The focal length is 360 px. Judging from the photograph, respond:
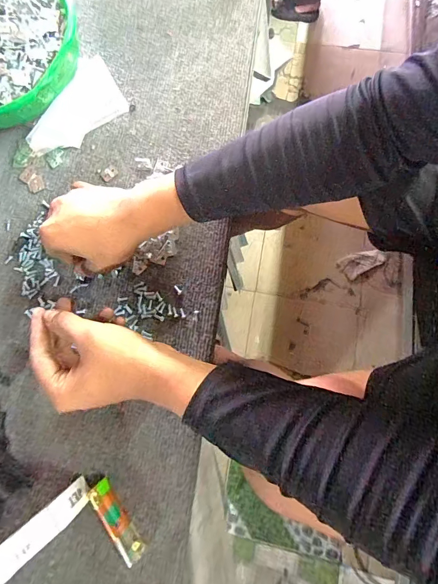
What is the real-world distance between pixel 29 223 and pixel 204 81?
308 millimetres

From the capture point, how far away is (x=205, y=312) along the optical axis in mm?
443

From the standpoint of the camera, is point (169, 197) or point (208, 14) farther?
point (208, 14)

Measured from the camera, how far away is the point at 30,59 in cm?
39.1

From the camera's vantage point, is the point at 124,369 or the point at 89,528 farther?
the point at 89,528

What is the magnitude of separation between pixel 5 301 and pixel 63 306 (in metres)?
0.123

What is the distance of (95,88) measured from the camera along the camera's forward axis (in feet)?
1.495

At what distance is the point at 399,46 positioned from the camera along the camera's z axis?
1.494m

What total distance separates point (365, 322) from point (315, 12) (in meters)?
1.455

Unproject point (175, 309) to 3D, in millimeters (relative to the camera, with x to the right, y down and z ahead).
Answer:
(-51, 14, 444)

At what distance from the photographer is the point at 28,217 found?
0.461 m

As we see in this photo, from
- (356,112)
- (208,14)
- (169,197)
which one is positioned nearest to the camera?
(356,112)

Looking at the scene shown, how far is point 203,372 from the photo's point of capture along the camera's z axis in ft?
1.109

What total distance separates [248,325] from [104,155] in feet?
3.604

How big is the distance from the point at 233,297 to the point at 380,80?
4.002ft

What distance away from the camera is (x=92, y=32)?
47.1 centimetres

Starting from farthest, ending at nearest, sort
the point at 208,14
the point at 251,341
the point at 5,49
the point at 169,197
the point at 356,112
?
the point at 251,341
the point at 208,14
the point at 5,49
the point at 169,197
the point at 356,112

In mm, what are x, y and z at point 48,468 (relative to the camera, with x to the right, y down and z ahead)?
(-185, 181, 447)

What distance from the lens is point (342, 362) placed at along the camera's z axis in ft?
4.796

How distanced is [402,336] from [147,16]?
4.565 ft

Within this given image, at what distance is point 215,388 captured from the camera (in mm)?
327

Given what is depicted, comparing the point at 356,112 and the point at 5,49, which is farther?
the point at 5,49

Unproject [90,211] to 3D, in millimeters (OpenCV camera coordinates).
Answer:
(-128, -84, 349)
